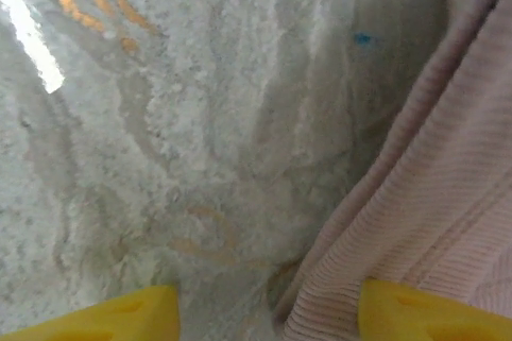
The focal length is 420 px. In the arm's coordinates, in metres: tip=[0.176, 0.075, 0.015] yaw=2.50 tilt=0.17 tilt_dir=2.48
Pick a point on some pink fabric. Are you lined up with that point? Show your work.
Pink fabric: pixel (477, 207)
Going straight down, the gripper lands at: (264, 283)
Gap right in the picture ~ 0.047 m
Gap up in the picture ~ 0.019 m
Picture right, in the arm's axes = (cos(yaw), sin(yaw)) = (cos(2.50), sin(2.50)) = (-0.801, 0.598)
Picture up, in the arm's axes = (-sin(yaw), cos(yaw)) = (-0.598, -0.801)
Move = gap right * picture right + gap up * picture up = 0.047 * (-0.801, 0.598) + 0.019 * (-0.598, -0.801) = (-0.049, 0.013) m
Target = tip + move = (0.176, 0.075) + (-0.049, 0.013) = (0.127, 0.088) m
Distance to move = sqrt((-0.049)**2 + 0.013**2) = 0.051 m
Lined up (within 0.02 m)? 0.051 >= 0.02, so no
